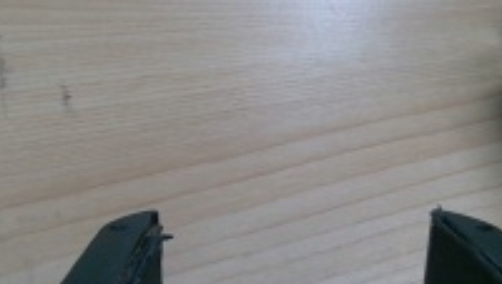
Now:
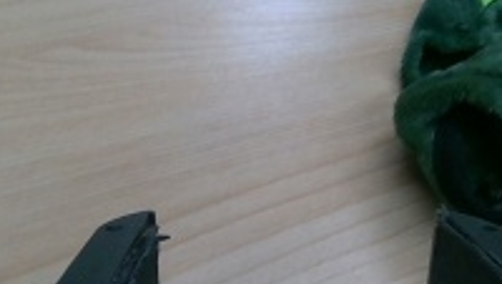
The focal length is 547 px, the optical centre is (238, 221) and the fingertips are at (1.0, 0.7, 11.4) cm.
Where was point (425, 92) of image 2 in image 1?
out of view
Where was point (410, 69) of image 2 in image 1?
out of view
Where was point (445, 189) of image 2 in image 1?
out of view
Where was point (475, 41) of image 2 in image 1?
out of view
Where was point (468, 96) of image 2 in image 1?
out of view
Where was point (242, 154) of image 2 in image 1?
[350, 91]
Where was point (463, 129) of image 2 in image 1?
out of view
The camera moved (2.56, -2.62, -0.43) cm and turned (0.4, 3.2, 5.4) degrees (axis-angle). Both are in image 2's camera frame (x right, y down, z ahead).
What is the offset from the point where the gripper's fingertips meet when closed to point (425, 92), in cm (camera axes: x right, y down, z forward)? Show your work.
In image 1: out of view, so can't triangulate
Estimated depth ~ 20.2 cm
Right of the camera = (x - centre x) * depth / focal length = (425 - 238) * 20.2 / 547 = 6.9 cm
Down from the camera = (y - centre y) * depth / focal length = (92 - 221) * 20.2 / 547 = -4.8 cm
Offset = (right, down, depth) - fingertips = (6.9, -4.8, 20.2) - (1.0, 0.7, 11.4) = (5.9, -5.5, 8.8) cm
Between the fingers? no
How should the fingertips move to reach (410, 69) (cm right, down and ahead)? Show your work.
In image 1: out of view, so can't triangulate
Estimated depth ~ 25.1 cm
Right of the camera = (x - centre x) * depth / focal length = (410 - 238) * 25.1 / 547 = 7.9 cm
Down from the camera = (y - centre y) * depth / focal length = (69 - 221) * 25.1 / 547 = -7.0 cm
Offset = (right, down, depth) - fingertips = (7.9, -7.0, 25.1) - (1.0, 0.7, 11.4) = (6.9, -7.7, 13.7) cm
Between the fingers? no
